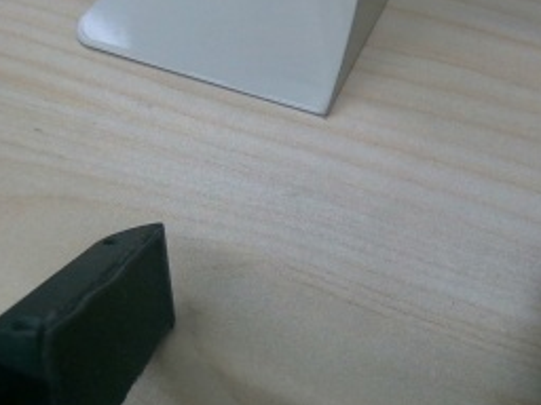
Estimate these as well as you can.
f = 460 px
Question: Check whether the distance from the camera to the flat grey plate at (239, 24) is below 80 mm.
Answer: no

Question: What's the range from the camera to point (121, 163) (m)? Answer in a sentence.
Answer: The estimated depth of point (121, 163) from the camera is 0.127 m.

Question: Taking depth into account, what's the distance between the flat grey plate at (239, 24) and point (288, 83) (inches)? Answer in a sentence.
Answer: distance from the flat grey plate at (239, 24) to point (288, 83) is roughly 1.1 in

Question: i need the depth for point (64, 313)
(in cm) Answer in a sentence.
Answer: Point (64, 313) has a depth from the camera of 6.0 cm.

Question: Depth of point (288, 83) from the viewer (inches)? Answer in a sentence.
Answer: Along the camera's viewing axis, point (288, 83) is 5.1 in out.

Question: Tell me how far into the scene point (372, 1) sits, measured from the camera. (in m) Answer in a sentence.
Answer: In camera coordinates, point (372, 1) has a depth of 0.136 m.

